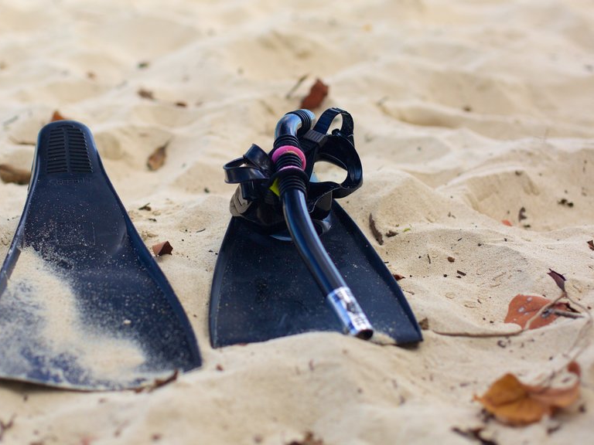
> The surface at (x=550, y=324) is less than 0.6 m from camera, true? (yes/no)
No.
> Distance of the dry brown leaf at (x=527, y=399) from the lens?
1.10 m.
> Need depth of the surface at (x=240, y=310) from the camera.
1.30 m.
> camera to the black diving fin at (x=82, y=284) distance pls
1.31 m.
> Estimate depth: the snorkel tube at (x=304, y=225).
1.29 m.
